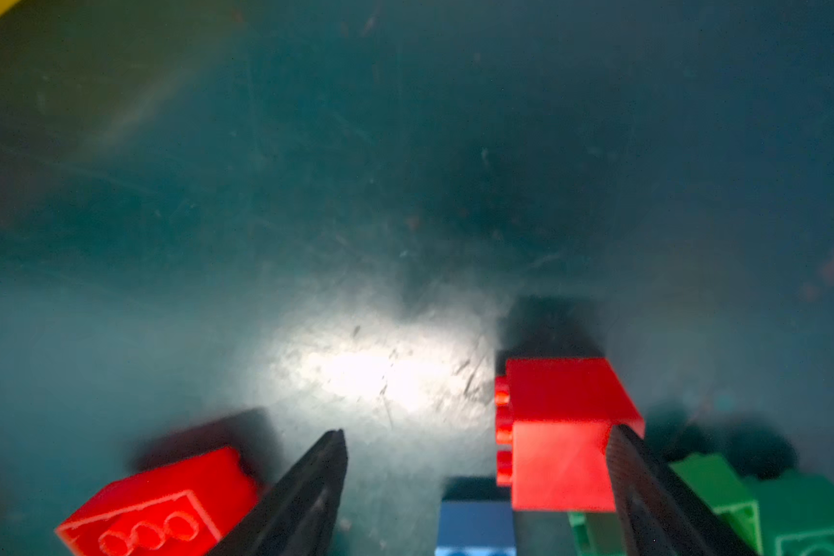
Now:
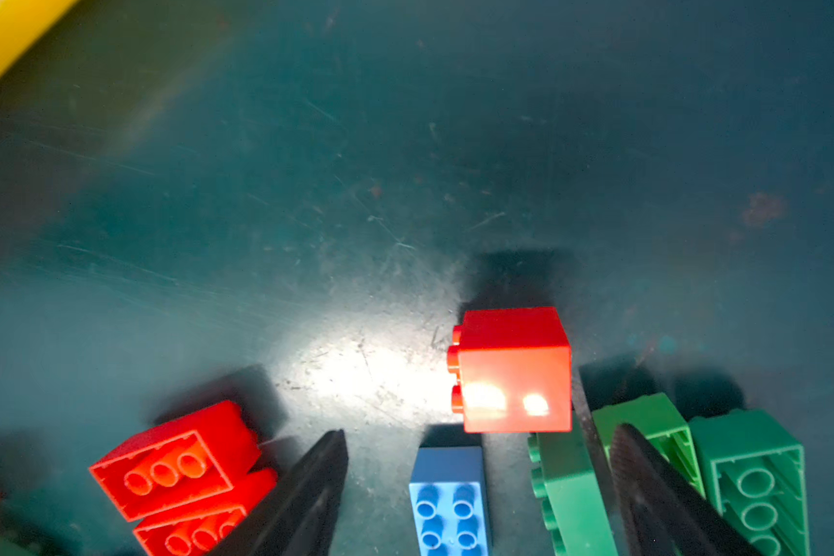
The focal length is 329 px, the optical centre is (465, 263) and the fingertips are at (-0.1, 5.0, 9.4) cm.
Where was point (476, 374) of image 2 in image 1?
[529, 446]
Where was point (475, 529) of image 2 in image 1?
out of view
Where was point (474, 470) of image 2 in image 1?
[506, 531]
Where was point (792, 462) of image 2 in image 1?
out of view
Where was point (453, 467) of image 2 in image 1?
[482, 527]
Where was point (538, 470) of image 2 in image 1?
[584, 538]
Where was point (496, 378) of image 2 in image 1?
[551, 452]
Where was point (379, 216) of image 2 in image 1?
[414, 251]
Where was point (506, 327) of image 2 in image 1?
[559, 386]
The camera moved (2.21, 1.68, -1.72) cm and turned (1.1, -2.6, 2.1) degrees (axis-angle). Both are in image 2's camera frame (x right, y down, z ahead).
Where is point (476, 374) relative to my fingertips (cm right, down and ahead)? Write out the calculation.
Same point in image 1: (529, 446)
Lens distortion: small
With the camera's turn undone = (529, 446) rotated by (-1.1, 2.6, -2.1) degrees = (552, 454)
Shift in y = 454 − 374 = 80 px
Pixels from centre = 454 − 263 = 191 px
Depth = (focal length × move down − pixels from centre × move ahead) / shift = (329 × 1.68 − 191 × (-1.72)) / 80 = (552.72 − (-328.52)) / 80 = 881.24 / 80 = 11.0 cm
Right of the camera ≈ 0.4 cm
Down from the camera ≈ 3.5 cm
From the fingertips = (right, down, depth) − fingertips = (0.4, 3.5, 11.0) − (-0.1, 5.0, 9.4) = (0.5, -1.5, 1.6) cm
Is that point where the fingertips would close? no
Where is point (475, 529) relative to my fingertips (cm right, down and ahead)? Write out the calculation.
Same point in image 1: out of view, so can't triangulate
Depth ≈ 14.3 cm
Right of the camera ≈ 0.4 cm
Down from the camera ≈ 10.9 cm
From the fingertips = (right, down, depth) − fingertips = (0.4, 10.9, 14.3) − (-0.1, 5.0, 9.4) = (0.5, 5.9, 4.9) cm
Is that point where the fingertips would close? no
